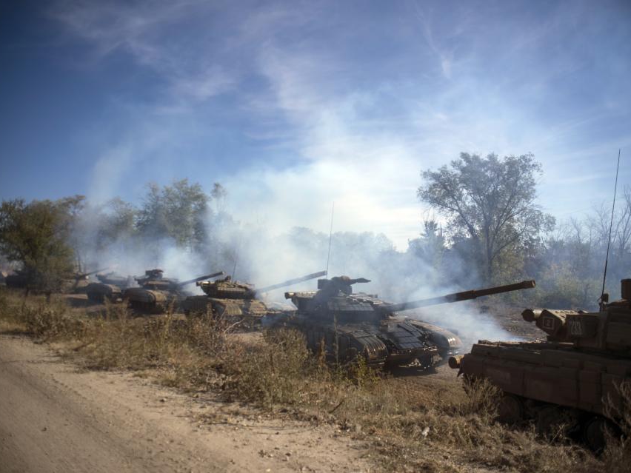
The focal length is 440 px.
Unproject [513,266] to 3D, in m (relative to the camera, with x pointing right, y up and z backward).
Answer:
(11.05, -1.65, -24.61)

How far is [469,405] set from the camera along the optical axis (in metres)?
7.09

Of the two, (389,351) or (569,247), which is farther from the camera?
(569,247)

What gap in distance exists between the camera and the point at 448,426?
564cm

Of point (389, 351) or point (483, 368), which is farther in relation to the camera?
point (389, 351)

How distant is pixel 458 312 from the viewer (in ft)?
64.2

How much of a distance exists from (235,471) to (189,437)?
96 cm

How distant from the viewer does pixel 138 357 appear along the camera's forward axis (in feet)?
27.3

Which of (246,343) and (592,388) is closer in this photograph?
(592,388)

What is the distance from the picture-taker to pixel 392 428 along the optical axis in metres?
5.38

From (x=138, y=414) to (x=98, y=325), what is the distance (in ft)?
17.6

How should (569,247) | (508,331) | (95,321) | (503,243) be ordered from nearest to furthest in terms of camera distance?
(95,321) → (508,331) → (503,243) → (569,247)

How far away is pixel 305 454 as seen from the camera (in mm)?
4439

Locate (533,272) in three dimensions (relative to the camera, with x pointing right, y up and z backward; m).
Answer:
(13.43, -2.19, -27.14)

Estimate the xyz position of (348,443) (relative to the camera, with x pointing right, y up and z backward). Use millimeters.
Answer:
(357, -2235, -4784)

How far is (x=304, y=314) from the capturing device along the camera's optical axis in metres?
12.5

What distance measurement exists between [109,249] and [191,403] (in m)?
36.0

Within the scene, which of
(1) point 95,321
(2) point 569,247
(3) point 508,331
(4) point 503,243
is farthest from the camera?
(2) point 569,247

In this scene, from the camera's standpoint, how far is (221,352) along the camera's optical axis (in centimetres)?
859

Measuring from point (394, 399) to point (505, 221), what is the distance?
2022 centimetres

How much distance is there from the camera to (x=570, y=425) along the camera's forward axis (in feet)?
20.3

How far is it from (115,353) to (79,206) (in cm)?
3335

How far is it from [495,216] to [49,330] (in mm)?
22065
